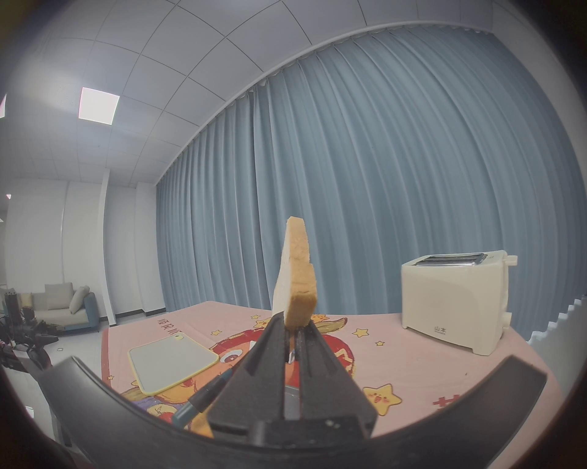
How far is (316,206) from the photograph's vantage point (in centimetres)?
100.2

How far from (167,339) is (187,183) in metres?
2.228

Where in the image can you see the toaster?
(454, 299)

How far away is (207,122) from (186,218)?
4.516ft

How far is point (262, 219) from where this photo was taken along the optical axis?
1185 millimetres

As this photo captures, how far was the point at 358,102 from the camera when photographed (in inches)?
32.08

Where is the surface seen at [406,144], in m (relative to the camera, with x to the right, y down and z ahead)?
(0.637, -0.503, 0.701)

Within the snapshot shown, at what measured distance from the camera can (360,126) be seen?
826 millimetres

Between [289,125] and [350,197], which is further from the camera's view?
[289,125]

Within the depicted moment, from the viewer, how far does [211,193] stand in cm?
160.6

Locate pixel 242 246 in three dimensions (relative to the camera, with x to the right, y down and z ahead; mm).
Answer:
(-430, 107, 1313)

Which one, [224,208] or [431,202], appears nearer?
[431,202]

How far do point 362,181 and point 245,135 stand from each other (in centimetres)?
118.7

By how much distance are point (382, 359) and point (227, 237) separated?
1467mm

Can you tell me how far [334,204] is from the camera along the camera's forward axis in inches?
37.14

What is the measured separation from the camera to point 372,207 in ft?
2.721

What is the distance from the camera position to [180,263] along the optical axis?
207.1 cm

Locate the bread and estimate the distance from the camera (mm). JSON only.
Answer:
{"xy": [296, 280], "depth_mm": 74}

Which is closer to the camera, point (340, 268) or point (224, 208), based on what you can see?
point (340, 268)
